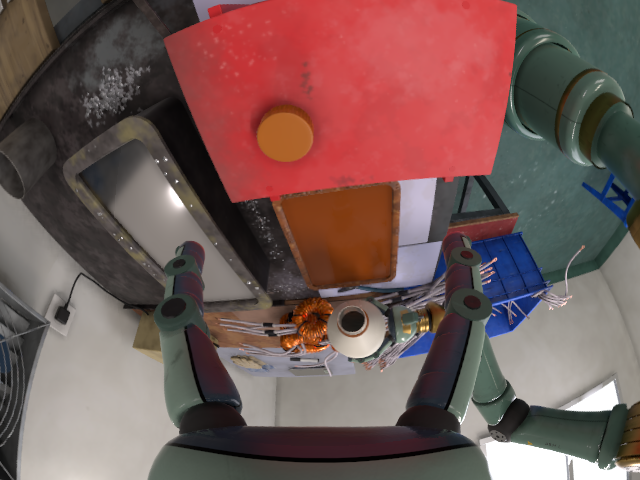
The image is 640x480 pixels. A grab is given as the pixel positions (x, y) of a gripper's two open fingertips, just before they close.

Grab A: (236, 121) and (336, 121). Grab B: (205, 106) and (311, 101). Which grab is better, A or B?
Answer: A

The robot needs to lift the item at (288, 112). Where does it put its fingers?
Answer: [[245, 121], [328, 138]]

